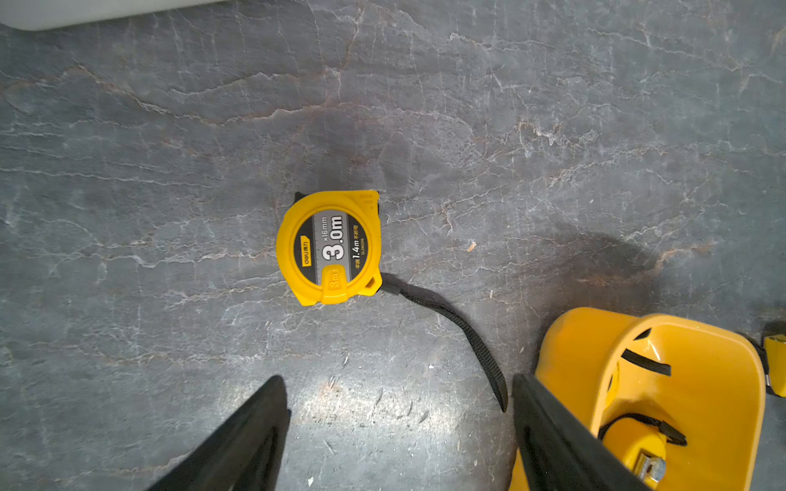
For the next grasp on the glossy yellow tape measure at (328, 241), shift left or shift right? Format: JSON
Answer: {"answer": "left"}
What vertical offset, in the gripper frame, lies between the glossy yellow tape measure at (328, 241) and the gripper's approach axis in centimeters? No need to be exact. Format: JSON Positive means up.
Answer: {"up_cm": 2}
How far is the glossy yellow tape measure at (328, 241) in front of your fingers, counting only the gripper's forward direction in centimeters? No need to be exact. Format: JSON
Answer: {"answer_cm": 7}
